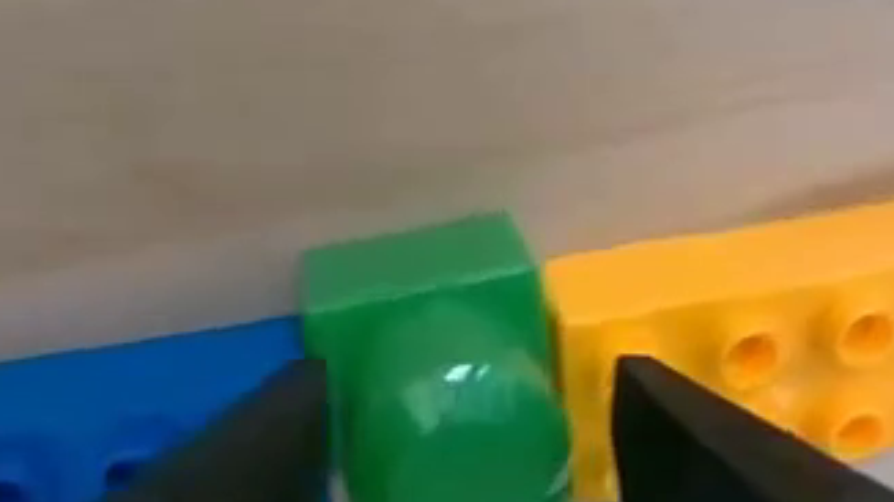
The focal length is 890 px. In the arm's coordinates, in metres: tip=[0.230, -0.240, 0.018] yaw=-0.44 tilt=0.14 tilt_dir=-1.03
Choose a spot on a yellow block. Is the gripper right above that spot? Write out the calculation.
Yellow block: at (804, 333)
Where the gripper would land: (479, 401)
Error right in the image: about 0.043 m
Error up in the image: about 0.004 m
Image right, in the arm's axes = (cos(yaw), sin(yaw)) = (cos(-0.44), sin(-0.44)) = (0.905, -0.426)
Image up, in the arm's axes = (-sin(yaw), cos(yaw)) = (0.426, 0.905)
Move = error right * image right + error up * image up = 0.043 * (0.905, -0.426) + 0.004 * (0.426, 0.905) = (0.041, -0.015) m
New position = tip + move = (0.230, -0.240) + (0.041, -0.015) = (0.271, -0.255) m
Length of the move = sqrt(0.041^2 + (-0.015)^2) = 0.044 m
Lined up (within 0.02 m)? 0.044 >= 0.02, so no
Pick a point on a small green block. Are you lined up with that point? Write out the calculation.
Small green block: at (448, 464)
Where the gripper would land: (479, 401)
Error right in the image: about -0.006 m
Error up in the image: about 0.001 m
Image right, in the arm's axes = (cos(yaw), sin(yaw)) = (cos(-0.44), sin(-0.44)) = (0.905, -0.426)
Image up, in the arm's axes = (-sin(yaw), cos(yaw)) = (0.426, 0.905)
Move = error right * image right + error up * image up = -0.006 * (0.905, -0.426) + 0.001 * (0.426, 0.905) = (-0.005, 0.003) m
New position = tip + move = (0.230, -0.240) + (-0.005, 0.003) = (0.225, -0.237) m
Length of the move = sqrt((-0.005)^2 + 0.003^2) = 0.006 m
Lined up (within 0.02 m)? 0.006 < 0.02, so yes
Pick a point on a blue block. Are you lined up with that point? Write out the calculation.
Blue block: at (39, 464)
Where the gripper would land: (479, 401)
Error right in the image: about -0.055 m
Error up in the image: about -0.008 m
Image right, in the arm's axes = (cos(yaw), sin(yaw)) = (cos(-0.44), sin(-0.44)) = (0.905, -0.426)
Image up, in the arm's axes = (-sin(yaw), cos(yaw)) = (0.426, 0.905)
Move = error right * image right + error up * image up = -0.055 * (0.905, -0.426) + (-0.008) * (0.426, 0.905) = (-0.053, 0.016) m
New position = tip + move = (0.230, -0.240) + (-0.053, 0.016) = (0.177, -0.224) m
Length of the move = sqrt((-0.053)^2 + 0.016^2) = 0.055 m
Lined up (within 0.02 m)? 0.055 >= 0.02, so no
